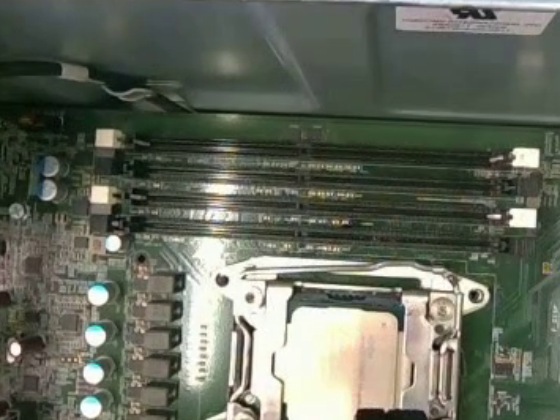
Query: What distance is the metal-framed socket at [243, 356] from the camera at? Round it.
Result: about 24 cm
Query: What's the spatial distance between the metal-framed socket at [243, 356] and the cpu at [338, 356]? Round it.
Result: about 4 cm
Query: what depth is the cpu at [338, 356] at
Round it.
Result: about 23 cm
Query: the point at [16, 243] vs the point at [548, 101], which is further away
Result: the point at [16, 243]
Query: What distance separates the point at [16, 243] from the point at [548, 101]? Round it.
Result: about 20 cm
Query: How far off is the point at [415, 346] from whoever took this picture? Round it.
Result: about 22 cm
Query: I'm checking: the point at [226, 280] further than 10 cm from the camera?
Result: yes
